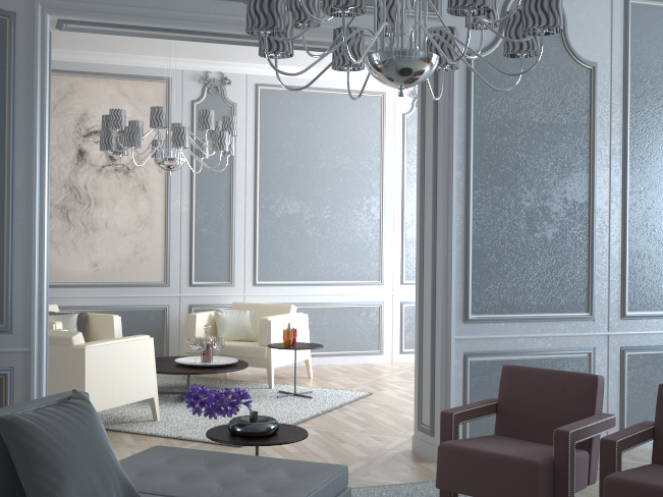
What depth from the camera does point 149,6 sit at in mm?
4218

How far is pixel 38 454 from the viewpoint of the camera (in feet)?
8.07

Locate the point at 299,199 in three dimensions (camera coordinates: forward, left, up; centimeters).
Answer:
(833, 29, 46)

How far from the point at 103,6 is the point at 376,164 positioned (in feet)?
15.5

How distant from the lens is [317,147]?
330 inches

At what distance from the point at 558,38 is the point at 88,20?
99.7 inches

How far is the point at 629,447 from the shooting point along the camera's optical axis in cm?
339

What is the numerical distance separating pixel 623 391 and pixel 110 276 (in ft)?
14.5

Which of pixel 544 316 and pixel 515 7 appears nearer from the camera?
pixel 515 7

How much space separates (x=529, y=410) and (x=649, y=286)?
171cm

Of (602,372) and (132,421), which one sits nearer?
(602,372)

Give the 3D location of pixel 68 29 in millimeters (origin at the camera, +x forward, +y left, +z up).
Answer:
(4318, 1271, 1062)

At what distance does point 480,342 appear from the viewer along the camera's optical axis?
4.86 meters

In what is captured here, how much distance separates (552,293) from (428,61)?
2.59m

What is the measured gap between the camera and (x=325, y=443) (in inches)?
205

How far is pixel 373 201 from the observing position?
8.59 m

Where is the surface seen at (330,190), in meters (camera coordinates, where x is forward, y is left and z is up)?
(8.44, 0.01, 0.54)

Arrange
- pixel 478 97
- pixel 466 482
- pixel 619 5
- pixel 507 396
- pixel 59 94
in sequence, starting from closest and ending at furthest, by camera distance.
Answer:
pixel 466 482 < pixel 507 396 < pixel 478 97 < pixel 619 5 < pixel 59 94

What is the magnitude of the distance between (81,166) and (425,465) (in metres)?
4.31

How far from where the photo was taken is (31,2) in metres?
4.03

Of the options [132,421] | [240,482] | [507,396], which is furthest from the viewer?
[132,421]

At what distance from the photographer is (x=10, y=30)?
3.99 meters

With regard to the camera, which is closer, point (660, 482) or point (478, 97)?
point (660, 482)
